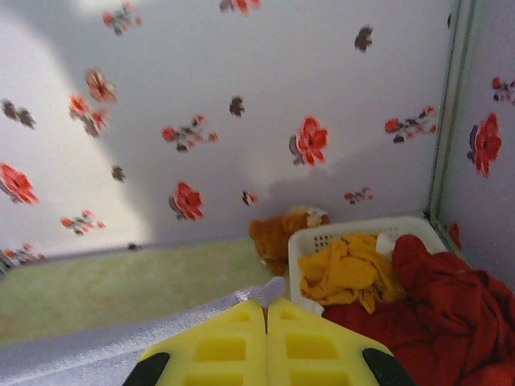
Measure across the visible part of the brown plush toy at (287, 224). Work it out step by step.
Physical size ≈ 14.8 cm
Edges: (260, 256), (304, 206)
Size in the image = √((304 − 260)² + (256 − 206)²) = 67 px
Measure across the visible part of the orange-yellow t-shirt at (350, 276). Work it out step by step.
Physical size ≈ 15.4 cm
Edges: (307, 299), (388, 258)
Size in the image = √((388 − 307)² + (299 − 258)²) = 91 px
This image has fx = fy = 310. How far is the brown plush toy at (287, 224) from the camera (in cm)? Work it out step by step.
Depth = focal length × physical size ÷ size in the image = 310 × 14.8 ÷ 67 = 68.5 cm
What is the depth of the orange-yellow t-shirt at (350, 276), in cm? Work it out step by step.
Depth = focal length × physical size ÷ size in the image = 310 × 15.4 ÷ 91 = 52.5 cm
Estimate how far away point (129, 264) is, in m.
0.80
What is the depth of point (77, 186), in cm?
76.7
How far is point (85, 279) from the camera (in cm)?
78.9
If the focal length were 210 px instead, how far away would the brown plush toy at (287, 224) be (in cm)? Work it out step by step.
Depth = focal length × physical size ÷ size in the image = 210 × 14.8 ÷ 67 = 46.4 cm
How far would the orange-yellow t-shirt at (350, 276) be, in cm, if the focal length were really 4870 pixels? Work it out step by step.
Depth = focal length × physical size ÷ size in the image = 4870 × 15.4 ÷ 91 = 824.2 cm
